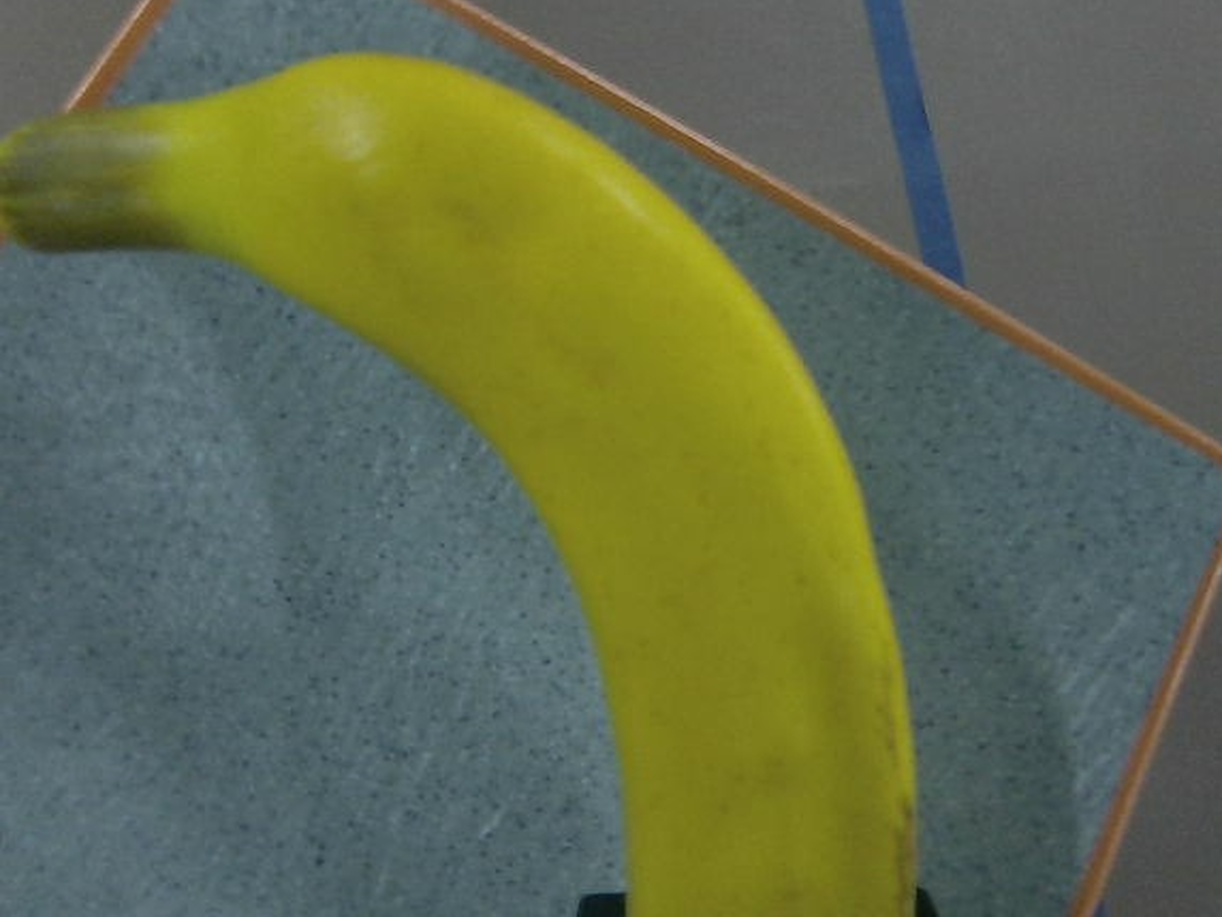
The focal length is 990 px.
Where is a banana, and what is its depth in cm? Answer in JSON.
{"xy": [406, 195], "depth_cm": 11.9}
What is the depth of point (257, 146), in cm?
12.3
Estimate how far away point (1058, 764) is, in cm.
17.5
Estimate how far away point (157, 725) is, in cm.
15.9
